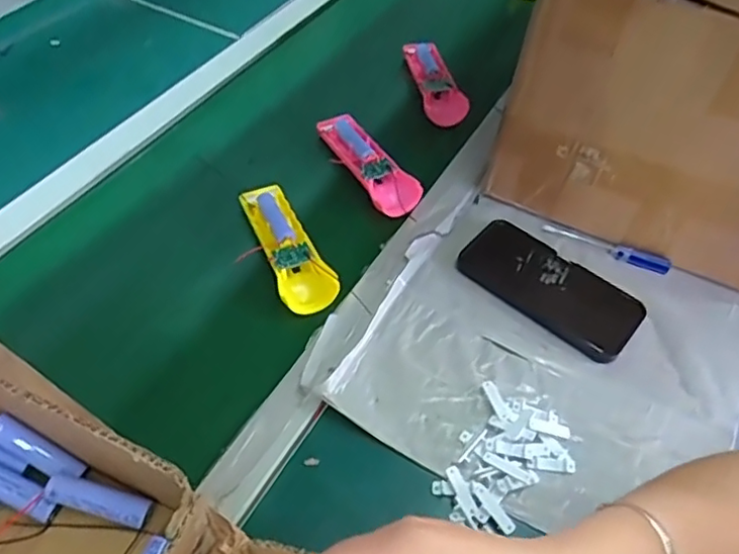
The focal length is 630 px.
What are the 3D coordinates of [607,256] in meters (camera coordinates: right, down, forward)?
(0.227, -0.020, 0.604)

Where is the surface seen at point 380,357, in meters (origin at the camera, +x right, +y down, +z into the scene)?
(0.009, 0.068, 0.535)

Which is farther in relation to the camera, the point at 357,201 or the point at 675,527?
the point at 357,201

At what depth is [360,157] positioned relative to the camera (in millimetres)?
650

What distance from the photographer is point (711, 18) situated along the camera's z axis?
417 millimetres

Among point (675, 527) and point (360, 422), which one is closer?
point (675, 527)

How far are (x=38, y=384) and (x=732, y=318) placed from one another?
1.920ft

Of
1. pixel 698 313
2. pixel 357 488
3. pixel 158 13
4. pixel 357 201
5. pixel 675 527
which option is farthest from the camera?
pixel 158 13

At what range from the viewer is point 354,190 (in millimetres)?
683

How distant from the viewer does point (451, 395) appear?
51.4 cm

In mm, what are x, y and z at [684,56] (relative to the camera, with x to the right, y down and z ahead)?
(218, -152, 436)

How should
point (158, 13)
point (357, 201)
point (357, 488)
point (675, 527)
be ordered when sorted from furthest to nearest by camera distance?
point (158, 13), point (357, 201), point (357, 488), point (675, 527)

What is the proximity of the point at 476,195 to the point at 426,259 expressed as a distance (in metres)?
0.101

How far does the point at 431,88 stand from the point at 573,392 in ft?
1.246

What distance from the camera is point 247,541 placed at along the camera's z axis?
417 mm

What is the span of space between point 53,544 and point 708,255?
565mm

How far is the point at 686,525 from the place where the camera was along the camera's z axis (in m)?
0.318

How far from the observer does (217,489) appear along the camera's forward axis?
17.92 inches

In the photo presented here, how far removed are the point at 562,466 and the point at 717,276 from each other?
250mm

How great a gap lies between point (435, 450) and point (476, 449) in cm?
3.2

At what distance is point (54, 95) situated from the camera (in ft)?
2.414

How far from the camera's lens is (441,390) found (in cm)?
51.6

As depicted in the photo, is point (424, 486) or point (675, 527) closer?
point (675, 527)
